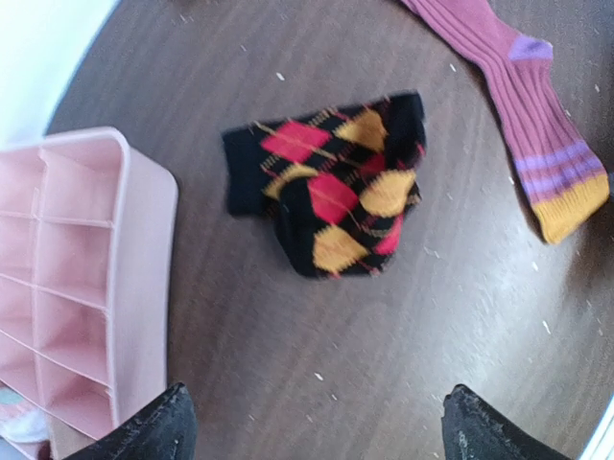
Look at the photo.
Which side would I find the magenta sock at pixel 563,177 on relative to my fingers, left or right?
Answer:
right
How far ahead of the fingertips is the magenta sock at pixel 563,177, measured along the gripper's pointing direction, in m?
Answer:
0.154 metres from the fingertips.
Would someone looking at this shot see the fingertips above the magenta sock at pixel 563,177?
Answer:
No.
